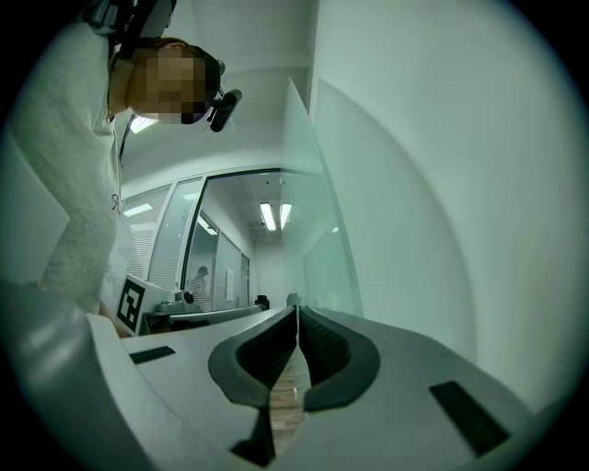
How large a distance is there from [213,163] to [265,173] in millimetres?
687

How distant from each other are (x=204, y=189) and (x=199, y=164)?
0.465 m

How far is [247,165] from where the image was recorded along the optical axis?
1.341 metres

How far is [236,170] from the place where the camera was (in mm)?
1305

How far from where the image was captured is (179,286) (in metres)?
0.853

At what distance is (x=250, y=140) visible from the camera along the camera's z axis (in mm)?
1540

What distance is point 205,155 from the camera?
1444 millimetres

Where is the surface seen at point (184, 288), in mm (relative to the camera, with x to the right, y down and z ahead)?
(-870, 415, 881)

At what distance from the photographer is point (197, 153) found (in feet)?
4.852

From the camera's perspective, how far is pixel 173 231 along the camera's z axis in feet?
3.401

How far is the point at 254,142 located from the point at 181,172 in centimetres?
98.7

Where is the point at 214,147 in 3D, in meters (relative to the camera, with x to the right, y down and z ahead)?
(-1.067, -1.168, 1.508)

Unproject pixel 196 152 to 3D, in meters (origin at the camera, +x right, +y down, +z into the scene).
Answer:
(-1.349, -1.140, 1.489)

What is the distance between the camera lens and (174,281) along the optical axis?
865 mm

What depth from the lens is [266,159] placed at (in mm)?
1374
